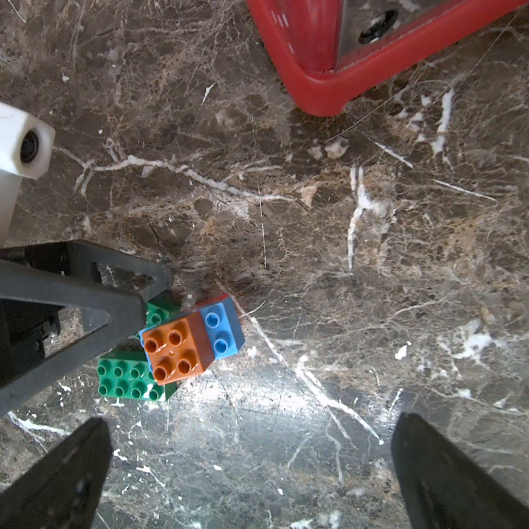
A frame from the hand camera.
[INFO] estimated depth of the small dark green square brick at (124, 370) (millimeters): 250
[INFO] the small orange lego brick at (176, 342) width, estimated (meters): 0.04
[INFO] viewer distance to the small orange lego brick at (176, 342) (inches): 7
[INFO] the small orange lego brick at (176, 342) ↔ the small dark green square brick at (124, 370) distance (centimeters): 11
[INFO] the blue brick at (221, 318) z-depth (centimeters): 19
